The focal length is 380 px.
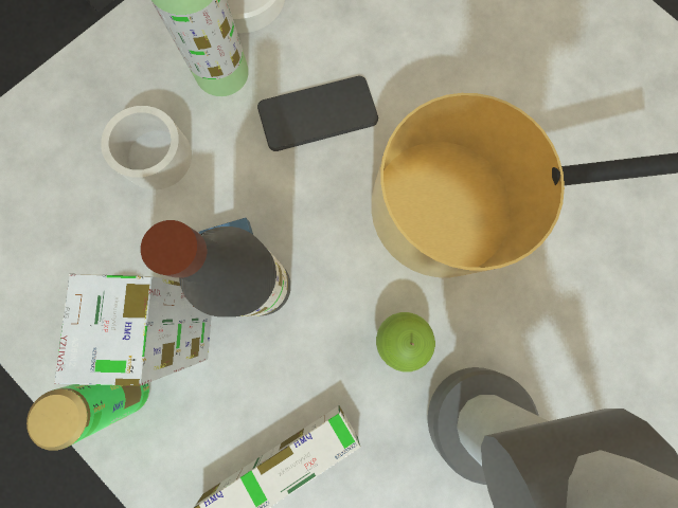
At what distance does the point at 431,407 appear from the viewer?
1.544 ft

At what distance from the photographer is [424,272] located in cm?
49.3

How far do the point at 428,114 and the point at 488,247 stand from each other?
0.193 m

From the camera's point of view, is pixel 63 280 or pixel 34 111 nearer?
pixel 63 280

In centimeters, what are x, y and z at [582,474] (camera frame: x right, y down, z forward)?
(15.8, 14.4, 25.0)

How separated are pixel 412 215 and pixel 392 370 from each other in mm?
207

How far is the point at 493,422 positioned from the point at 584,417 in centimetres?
9.6

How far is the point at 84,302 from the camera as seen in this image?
0.317 metres

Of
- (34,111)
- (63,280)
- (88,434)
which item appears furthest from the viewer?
(34,111)

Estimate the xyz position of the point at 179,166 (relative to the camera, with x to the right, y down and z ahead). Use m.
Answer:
(-0.207, -0.114, 0.499)

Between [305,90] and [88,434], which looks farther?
[305,90]

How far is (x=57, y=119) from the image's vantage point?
52.8 centimetres

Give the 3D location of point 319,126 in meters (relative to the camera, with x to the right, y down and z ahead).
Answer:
(-0.027, -0.176, 0.530)

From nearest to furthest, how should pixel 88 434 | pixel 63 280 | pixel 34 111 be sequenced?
1. pixel 88 434
2. pixel 63 280
3. pixel 34 111

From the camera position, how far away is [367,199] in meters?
0.525

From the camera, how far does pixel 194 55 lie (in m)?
0.456

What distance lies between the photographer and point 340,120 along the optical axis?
533 millimetres

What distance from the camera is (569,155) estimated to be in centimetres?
54.5

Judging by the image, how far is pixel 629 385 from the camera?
1.635 ft

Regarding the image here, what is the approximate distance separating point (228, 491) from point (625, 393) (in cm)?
50.7

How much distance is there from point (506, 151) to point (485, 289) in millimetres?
180

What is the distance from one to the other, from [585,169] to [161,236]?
1.396 feet
